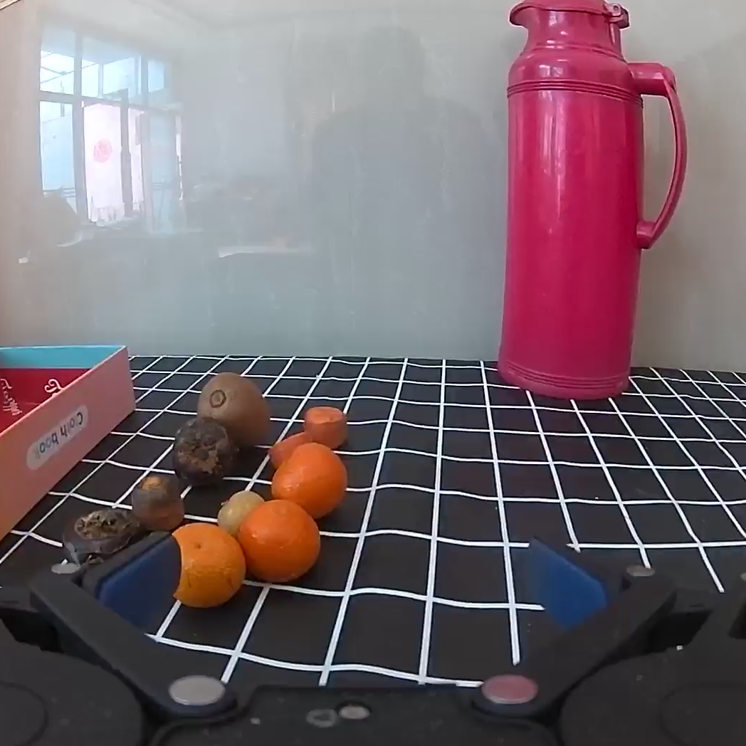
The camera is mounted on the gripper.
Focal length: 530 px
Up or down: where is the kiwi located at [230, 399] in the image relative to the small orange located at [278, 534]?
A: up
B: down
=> A
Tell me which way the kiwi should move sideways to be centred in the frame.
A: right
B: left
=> A
